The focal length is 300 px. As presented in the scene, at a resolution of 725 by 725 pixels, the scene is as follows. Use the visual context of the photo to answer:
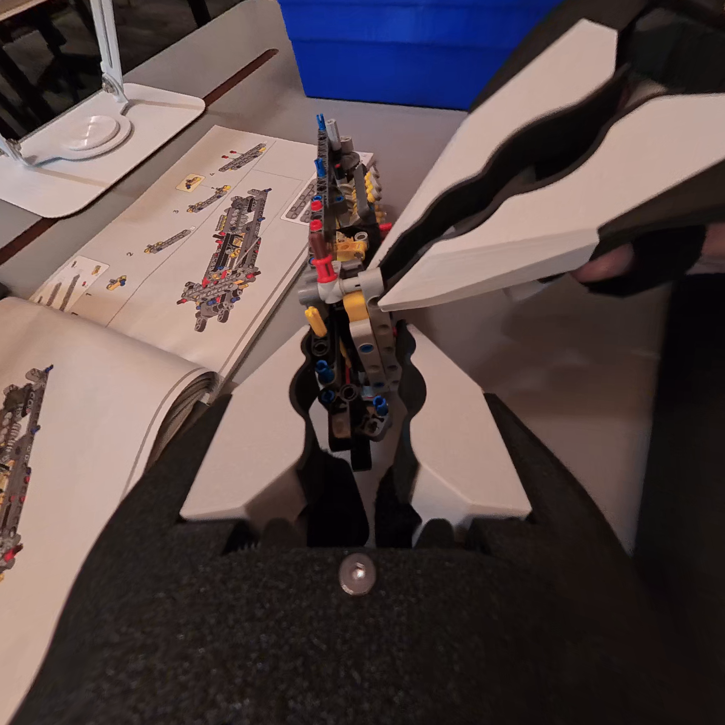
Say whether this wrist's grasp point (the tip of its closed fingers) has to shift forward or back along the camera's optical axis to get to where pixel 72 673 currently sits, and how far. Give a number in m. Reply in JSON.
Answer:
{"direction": "back", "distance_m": 0.110}

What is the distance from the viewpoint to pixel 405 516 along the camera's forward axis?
16.0 cm

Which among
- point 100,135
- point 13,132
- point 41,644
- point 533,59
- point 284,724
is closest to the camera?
point 284,724

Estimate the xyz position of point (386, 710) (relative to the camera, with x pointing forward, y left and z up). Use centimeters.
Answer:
(3.7, -0.3, -4.3)

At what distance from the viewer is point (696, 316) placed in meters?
0.185

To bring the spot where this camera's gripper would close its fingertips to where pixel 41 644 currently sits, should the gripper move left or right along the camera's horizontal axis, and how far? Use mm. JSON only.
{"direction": "left", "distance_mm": 152}

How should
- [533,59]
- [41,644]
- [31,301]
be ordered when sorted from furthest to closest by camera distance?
[31,301]
[41,644]
[533,59]

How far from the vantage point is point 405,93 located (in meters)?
0.328

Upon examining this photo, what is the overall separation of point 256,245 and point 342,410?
200mm

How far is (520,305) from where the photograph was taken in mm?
214

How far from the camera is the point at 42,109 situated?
50.67 inches

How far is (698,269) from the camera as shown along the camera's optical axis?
16.4 centimetres

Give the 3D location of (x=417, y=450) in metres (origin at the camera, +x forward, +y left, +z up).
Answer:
(0.075, -0.014, -0.022)

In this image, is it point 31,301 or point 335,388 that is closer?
point 335,388

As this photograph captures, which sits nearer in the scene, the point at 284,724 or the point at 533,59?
the point at 284,724

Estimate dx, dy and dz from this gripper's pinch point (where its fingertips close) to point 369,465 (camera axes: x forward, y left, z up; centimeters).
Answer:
(-2.7, -0.3, -5.7)

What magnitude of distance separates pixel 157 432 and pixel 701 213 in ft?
0.717

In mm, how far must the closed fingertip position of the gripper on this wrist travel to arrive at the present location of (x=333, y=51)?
345

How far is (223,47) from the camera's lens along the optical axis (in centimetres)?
43.9

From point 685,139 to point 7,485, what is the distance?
0.328 meters

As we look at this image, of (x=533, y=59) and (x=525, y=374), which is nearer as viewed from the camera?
(x=533, y=59)

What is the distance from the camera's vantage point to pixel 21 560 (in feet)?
0.524

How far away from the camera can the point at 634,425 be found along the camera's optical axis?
6.80 inches

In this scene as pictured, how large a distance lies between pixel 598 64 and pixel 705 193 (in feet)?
0.170

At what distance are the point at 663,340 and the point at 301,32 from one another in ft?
1.381

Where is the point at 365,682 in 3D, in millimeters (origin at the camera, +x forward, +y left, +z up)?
(39, 0, -41)

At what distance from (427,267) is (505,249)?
0.023m
